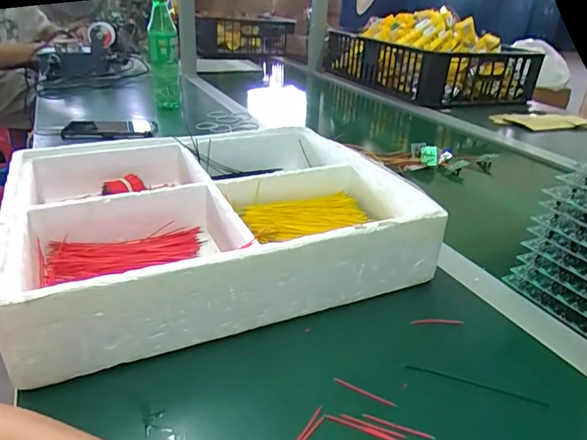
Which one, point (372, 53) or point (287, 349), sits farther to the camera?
point (372, 53)

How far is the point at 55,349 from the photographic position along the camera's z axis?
0.321 meters

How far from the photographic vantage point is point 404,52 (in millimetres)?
1217

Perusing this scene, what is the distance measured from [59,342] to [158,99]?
0.849 m

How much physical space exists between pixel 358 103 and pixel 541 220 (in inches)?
40.99

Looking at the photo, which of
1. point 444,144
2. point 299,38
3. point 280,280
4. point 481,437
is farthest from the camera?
point 299,38

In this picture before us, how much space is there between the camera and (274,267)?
1.200 ft

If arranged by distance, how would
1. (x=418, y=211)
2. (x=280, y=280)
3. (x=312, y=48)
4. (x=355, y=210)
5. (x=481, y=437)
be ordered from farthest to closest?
(x=312, y=48), (x=355, y=210), (x=418, y=211), (x=280, y=280), (x=481, y=437)

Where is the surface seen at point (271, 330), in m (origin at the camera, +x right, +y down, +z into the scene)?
(-0.019, 0.095, 0.396)

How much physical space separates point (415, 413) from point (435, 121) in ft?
3.178

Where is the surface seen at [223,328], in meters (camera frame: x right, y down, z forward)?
(-0.057, 0.089, 0.374)

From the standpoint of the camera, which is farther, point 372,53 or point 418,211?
point 372,53

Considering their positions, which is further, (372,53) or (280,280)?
(372,53)

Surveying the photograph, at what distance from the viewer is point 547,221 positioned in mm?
438

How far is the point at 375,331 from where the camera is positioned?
0.401 meters

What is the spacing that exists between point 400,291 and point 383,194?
0.110 meters

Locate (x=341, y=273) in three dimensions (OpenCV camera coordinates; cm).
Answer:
(4.2, 4.6, 40.0)

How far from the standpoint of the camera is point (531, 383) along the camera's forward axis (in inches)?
13.79

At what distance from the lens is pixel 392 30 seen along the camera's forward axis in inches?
52.61

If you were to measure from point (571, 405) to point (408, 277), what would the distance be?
0.532 ft

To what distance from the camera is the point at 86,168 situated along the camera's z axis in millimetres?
566

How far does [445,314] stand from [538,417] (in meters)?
0.116

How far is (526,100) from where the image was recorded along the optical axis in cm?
128.1
